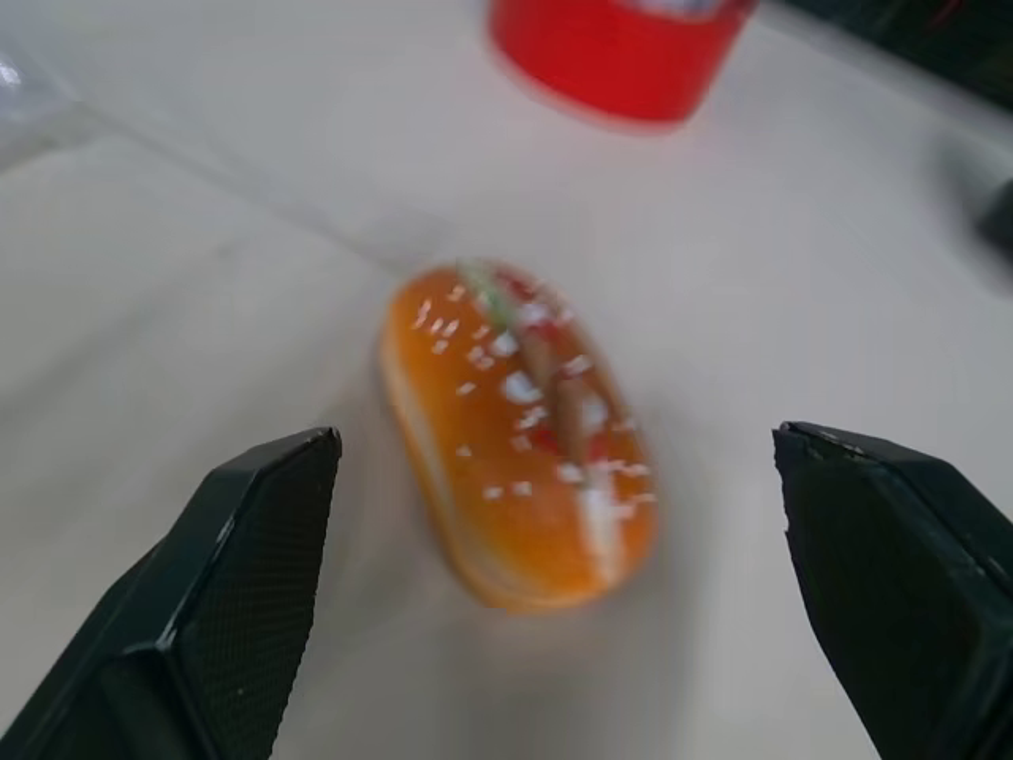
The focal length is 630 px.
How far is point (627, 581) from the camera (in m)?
0.136
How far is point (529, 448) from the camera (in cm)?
12.0
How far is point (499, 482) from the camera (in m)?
0.119
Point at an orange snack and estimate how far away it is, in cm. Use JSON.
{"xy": [526, 447], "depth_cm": 12.0}
